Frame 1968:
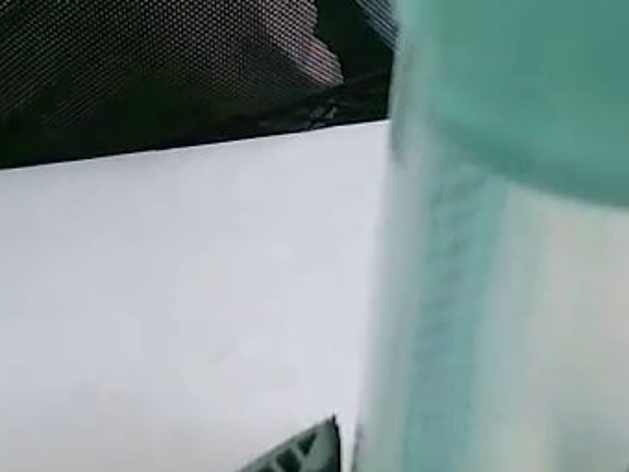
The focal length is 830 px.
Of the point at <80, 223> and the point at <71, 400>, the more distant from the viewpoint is the point at <80, 223>.
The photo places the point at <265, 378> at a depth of 30 cm.
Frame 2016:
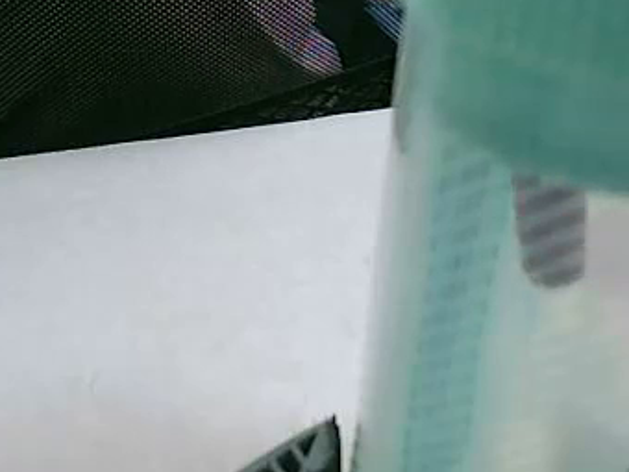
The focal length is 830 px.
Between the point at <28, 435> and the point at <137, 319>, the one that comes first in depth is the point at <28, 435>.
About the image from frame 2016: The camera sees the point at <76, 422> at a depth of 31 cm.
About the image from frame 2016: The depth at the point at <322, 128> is 46 cm.
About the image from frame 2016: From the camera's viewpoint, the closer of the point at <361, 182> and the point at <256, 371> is the point at <256, 371>.
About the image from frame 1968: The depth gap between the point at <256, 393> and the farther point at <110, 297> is 5 cm.
